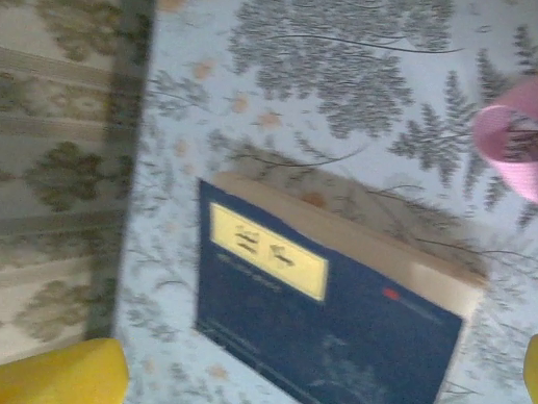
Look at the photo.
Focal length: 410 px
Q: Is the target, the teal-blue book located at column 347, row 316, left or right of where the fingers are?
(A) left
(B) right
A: (B)
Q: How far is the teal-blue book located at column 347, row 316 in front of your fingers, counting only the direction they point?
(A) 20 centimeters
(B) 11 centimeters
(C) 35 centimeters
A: (B)
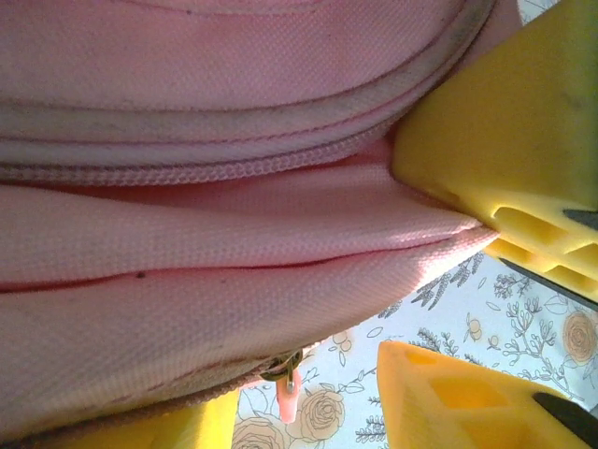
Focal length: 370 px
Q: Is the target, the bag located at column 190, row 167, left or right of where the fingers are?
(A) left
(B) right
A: (A)
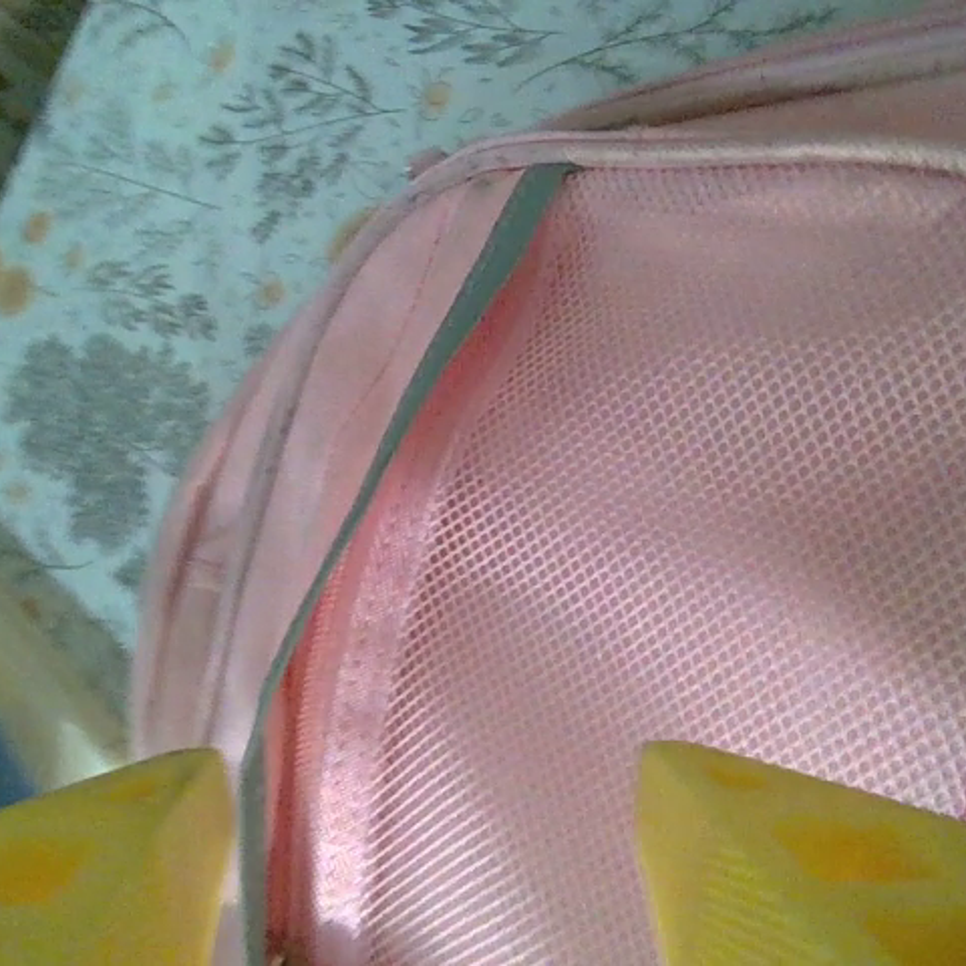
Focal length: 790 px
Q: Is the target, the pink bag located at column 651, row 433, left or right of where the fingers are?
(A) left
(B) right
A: (B)
